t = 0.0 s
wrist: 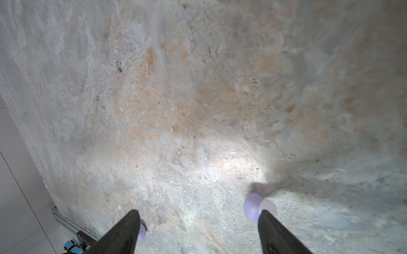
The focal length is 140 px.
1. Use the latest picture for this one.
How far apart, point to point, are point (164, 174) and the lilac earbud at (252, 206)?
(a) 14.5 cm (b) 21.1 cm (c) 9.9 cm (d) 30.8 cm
c
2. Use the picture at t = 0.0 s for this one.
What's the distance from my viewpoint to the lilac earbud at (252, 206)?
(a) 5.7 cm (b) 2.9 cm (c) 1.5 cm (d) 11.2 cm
d
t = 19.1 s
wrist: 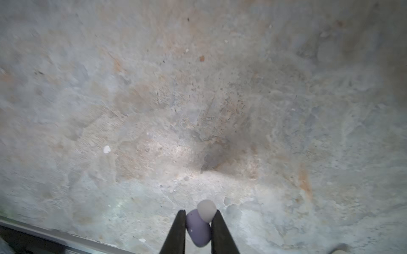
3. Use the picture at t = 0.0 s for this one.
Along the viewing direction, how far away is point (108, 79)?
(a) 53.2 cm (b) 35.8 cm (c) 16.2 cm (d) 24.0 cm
c
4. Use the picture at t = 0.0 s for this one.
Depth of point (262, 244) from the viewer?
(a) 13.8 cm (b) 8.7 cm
b
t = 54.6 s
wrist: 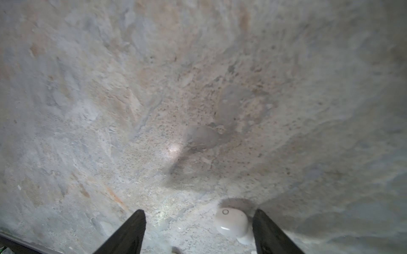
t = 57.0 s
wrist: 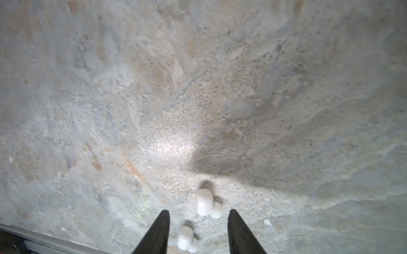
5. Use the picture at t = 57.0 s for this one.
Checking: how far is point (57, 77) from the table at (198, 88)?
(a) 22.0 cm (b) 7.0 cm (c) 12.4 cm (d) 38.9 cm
c
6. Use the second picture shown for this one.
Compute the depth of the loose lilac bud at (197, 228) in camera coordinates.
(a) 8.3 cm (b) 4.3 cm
a
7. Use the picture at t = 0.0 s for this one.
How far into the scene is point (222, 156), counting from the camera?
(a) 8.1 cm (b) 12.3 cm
b
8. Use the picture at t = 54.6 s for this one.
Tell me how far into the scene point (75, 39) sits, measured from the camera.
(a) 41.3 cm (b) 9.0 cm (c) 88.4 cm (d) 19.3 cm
b
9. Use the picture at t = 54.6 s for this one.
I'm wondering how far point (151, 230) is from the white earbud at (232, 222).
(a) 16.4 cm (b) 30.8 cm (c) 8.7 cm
c
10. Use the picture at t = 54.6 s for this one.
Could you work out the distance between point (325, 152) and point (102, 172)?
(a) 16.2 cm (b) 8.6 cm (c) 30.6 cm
a
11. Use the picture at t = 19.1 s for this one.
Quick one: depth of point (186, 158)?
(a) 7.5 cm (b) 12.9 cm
b
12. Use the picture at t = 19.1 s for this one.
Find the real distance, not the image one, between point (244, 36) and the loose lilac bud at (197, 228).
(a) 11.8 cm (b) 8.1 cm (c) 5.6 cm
a
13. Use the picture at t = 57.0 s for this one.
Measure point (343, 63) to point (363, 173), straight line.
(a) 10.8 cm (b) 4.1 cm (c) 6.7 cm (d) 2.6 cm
c
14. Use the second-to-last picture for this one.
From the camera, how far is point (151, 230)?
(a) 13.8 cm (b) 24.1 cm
a
